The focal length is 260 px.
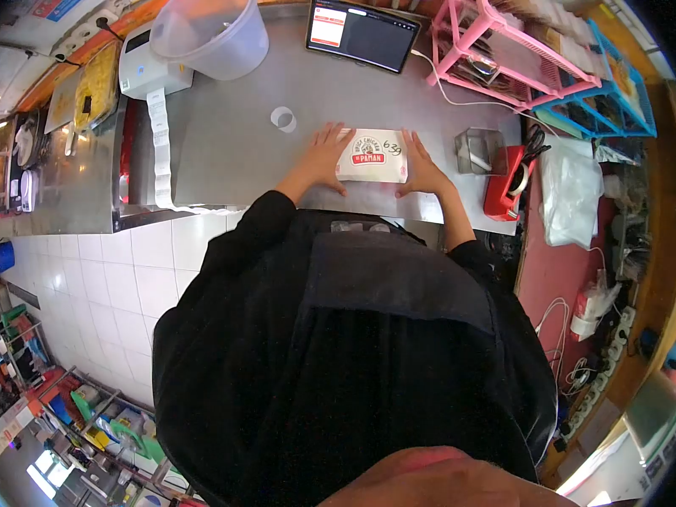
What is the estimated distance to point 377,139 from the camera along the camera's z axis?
0.520 meters

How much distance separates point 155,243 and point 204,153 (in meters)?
1.174

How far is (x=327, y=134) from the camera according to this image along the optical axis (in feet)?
1.667

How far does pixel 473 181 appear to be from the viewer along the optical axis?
0.597m

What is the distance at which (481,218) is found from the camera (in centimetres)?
61.1

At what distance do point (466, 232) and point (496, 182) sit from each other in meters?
0.262

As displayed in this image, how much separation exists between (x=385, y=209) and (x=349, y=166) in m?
0.158

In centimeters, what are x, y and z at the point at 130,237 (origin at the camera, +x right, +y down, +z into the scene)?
(-140.2, -12.0, 135.0)

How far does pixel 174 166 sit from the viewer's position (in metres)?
0.583

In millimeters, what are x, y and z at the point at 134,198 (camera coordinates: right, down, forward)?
(-610, -172, 595)

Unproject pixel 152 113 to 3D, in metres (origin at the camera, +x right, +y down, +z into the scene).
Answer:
(-0.480, -0.379, 0.482)

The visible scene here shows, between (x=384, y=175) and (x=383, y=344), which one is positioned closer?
(x=383, y=344)

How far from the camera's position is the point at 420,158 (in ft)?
1.660

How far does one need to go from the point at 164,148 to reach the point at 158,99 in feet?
0.460

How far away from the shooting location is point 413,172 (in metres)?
0.512

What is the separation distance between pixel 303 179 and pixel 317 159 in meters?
0.054

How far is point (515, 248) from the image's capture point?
0.786 meters

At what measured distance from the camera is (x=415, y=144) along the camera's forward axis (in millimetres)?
515

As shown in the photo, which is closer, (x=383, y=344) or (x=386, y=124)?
(x=383, y=344)

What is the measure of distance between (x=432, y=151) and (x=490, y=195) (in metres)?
0.192
